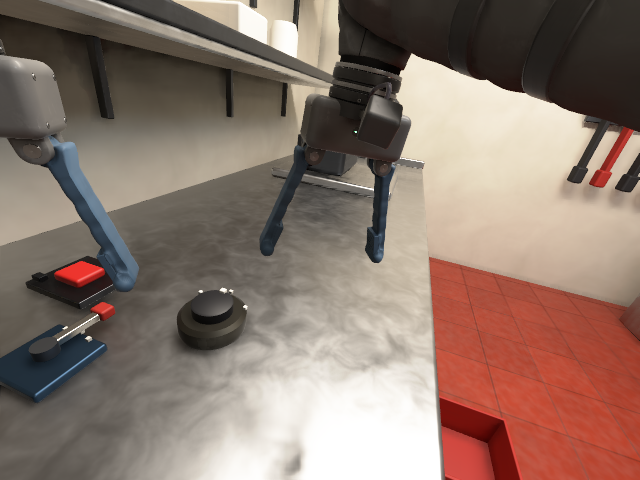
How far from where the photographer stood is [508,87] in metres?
0.172

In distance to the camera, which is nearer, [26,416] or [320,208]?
[26,416]

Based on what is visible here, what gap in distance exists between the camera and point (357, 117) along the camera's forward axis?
24.2cm

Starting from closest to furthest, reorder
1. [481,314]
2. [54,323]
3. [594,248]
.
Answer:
[54,323]
[481,314]
[594,248]

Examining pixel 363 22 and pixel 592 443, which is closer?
pixel 363 22

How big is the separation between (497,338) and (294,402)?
1.987m

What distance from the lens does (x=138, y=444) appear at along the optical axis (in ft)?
1.022

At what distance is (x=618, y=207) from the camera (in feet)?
7.202

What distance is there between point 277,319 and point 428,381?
0.271m

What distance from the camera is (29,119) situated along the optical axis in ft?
0.547

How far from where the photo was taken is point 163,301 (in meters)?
0.516

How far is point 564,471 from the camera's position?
118.4 centimetres

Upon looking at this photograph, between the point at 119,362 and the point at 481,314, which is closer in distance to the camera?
the point at 119,362

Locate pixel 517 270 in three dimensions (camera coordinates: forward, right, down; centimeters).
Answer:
(261.8, 186.4, 28.8)

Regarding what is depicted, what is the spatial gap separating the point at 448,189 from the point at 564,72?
8.656ft

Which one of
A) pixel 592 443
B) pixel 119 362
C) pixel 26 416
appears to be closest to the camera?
pixel 26 416

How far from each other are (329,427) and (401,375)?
146 mm

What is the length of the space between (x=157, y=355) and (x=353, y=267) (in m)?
0.455

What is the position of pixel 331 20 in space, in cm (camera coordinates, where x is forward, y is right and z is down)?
(229.7, 9.5, -181.7)

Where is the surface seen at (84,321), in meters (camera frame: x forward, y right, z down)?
(0.411, -0.349, 0.121)

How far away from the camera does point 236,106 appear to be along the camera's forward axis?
152.3cm

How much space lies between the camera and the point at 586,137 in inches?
82.25

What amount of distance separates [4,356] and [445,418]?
1.482 metres
